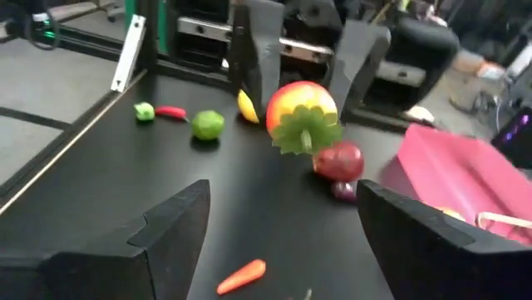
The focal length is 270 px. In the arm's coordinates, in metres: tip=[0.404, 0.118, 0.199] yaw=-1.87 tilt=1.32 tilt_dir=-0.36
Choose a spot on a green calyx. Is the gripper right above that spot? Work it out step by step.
Green calyx: pixel (307, 132)
Going straight down, the gripper lands: below the image
Error right in the image ≈ 0.003 m
Error up in the image ≈ 0.018 m
Image right, in the arm's axes = (cos(yaw), sin(yaw)) = (cos(-1.87), sin(-1.87)) = (-0.295, -0.956)
Image up, in the arm's axes = (-sin(yaw), cos(yaw)) = (0.956, -0.295)
Move = error right * image right + error up * image up = 0.003 * (-0.295, -0.956) + 0.018 * (0.956, -0.295) = (0.016, -0.008) m
New position = tip + move = (0.404, 0.118) + (0.016, -0.008) = (0.420, 0.110) m
Distance to move = sqrt(0.016^2 + (-0.008)^2) = 0.018 m
Lined up (within 0.02 m)? 0.018 < 0.02, so yes
